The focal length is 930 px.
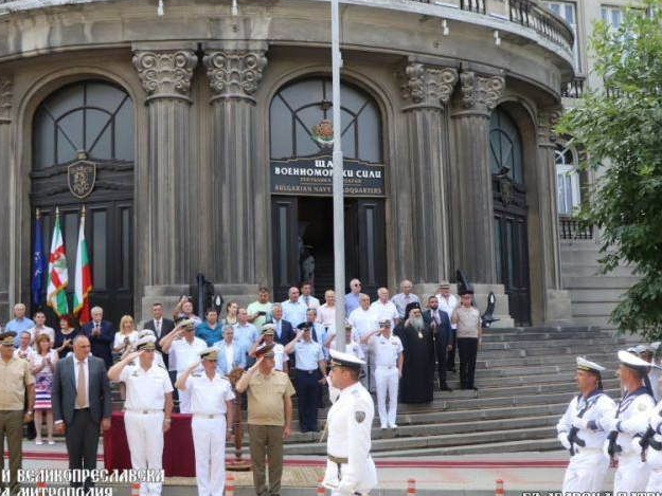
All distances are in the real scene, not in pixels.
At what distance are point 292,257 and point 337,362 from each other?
13083mm

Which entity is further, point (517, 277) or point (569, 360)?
point (517, 277)

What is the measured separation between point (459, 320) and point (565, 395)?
2.75m

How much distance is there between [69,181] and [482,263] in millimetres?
9901

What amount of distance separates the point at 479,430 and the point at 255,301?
17.3 feet

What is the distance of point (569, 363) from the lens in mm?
19693

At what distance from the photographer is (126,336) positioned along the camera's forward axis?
14.9 metres

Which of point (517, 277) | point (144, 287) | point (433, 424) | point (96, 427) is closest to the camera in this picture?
point (96, 427)

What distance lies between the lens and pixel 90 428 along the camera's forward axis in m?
11.4

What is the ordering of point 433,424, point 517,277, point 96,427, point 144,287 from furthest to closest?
point 517,277 → point 144,287 → point 433,424 → point 96,427

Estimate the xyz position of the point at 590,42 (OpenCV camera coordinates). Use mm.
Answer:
(4034, -3195, 14600)

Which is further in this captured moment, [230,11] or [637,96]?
[230,11]

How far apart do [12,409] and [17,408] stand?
0.22 feet

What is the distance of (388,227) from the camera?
22.1 meters

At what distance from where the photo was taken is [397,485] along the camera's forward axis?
1229 centimetres

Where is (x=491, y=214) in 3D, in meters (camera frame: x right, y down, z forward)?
(3.88, -0.82, 22.54)

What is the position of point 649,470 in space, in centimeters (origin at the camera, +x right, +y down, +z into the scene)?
(308, 215, 907)

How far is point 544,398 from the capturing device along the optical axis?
17.7 meters

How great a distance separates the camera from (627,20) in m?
13.8

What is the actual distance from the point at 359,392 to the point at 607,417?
8.77 ft

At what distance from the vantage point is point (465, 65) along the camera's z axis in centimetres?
2232

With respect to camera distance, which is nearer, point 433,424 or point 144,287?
point 433,424

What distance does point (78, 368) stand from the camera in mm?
11445
